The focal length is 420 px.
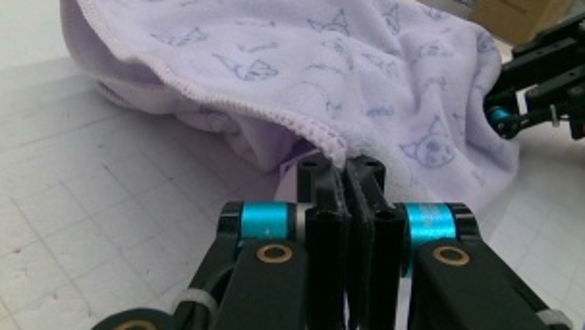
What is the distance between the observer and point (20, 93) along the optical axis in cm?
22.2

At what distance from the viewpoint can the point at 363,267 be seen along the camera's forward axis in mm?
80

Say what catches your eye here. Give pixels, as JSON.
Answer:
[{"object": "stitched hem", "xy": [311, 130]}]

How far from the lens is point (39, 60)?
0.817 feet

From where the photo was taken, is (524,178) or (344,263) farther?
(524,178)

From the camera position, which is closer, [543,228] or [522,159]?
[543,228]

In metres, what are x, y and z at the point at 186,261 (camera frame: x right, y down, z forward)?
(-0.042, 0.039, 0.168)

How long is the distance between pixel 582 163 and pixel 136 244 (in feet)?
1.01

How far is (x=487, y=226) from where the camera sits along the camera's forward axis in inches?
8.81

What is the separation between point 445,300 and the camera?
0.06 metres

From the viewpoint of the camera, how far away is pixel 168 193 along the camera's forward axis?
0.19 meters

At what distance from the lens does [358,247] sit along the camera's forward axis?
0.268 feet

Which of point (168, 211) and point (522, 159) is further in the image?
point (522, 159)

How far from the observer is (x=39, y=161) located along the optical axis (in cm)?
19.0

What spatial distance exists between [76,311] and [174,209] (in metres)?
0.06

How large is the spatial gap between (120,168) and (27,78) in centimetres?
9.1

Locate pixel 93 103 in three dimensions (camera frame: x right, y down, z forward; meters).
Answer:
(-0.109, -0.034, 0.230)

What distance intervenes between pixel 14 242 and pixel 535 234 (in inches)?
9.82
